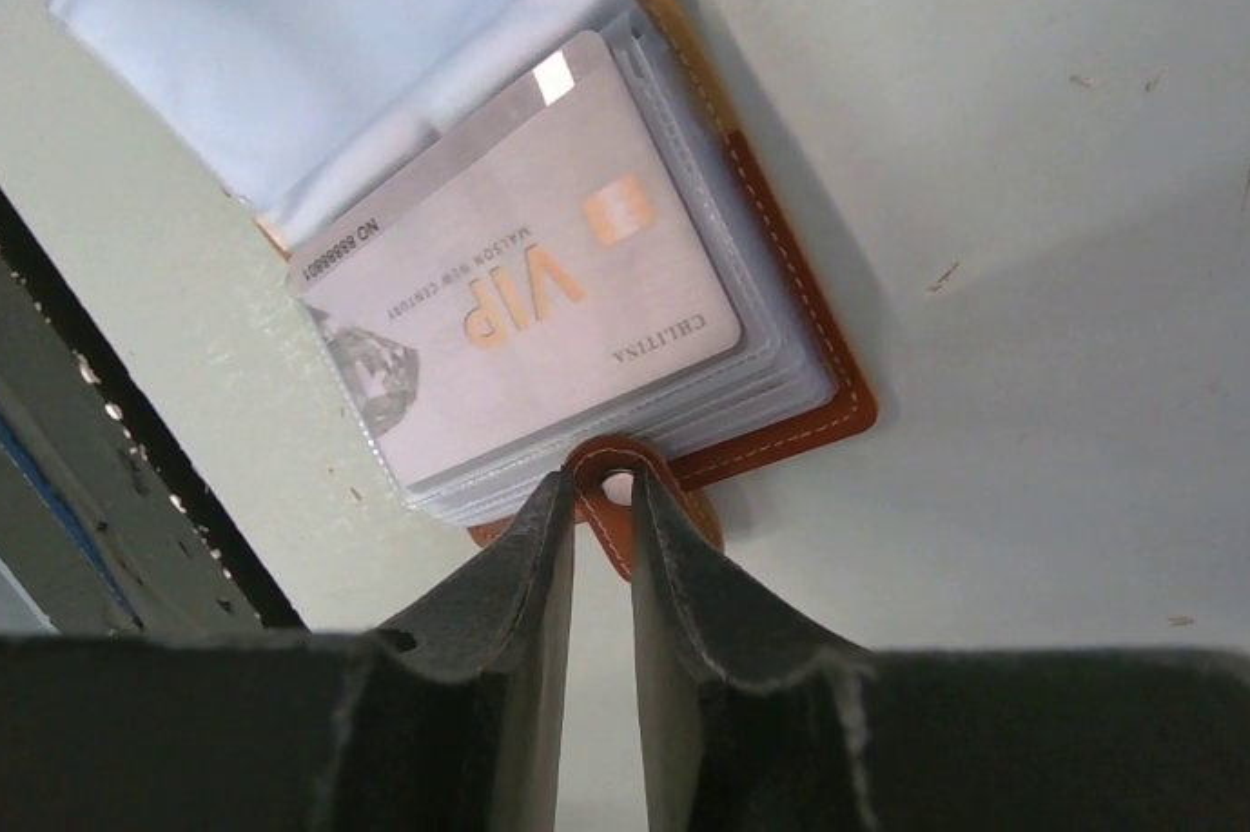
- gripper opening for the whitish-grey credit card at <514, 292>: 5.4 centimetres
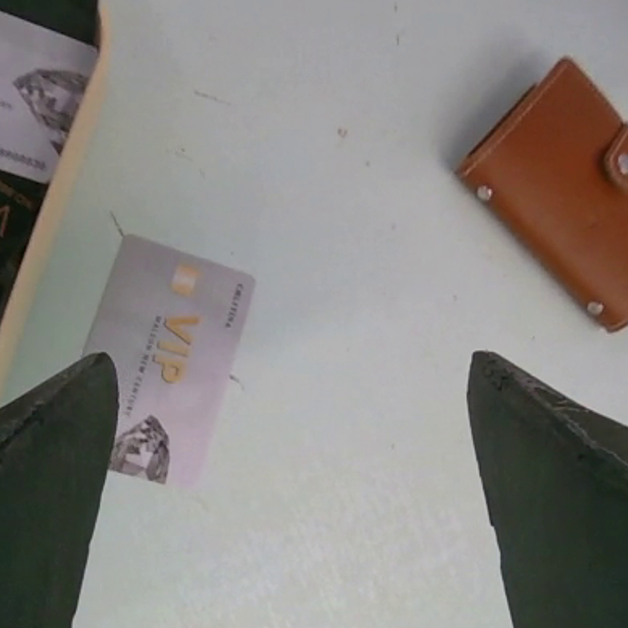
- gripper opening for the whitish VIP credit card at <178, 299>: 5.4 centimetres
